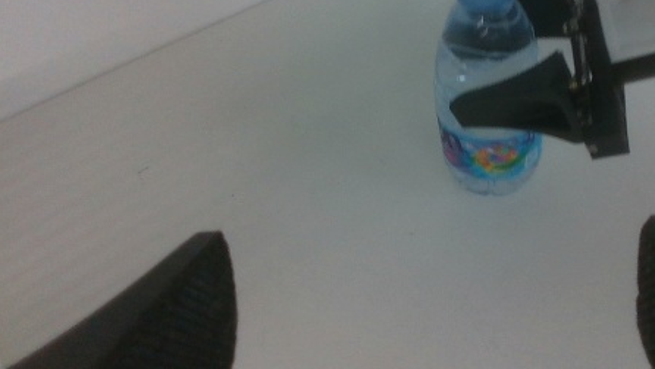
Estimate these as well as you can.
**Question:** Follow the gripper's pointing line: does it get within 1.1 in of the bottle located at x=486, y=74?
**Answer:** Nope.

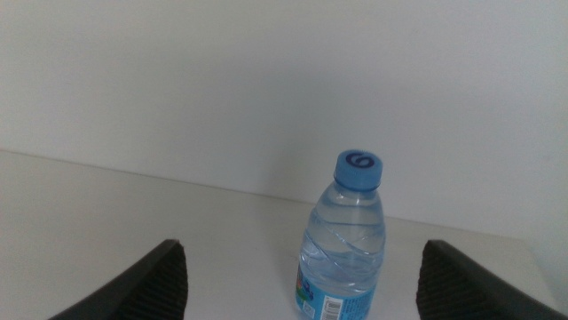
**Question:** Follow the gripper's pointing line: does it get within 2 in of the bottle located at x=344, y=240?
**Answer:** Nope.

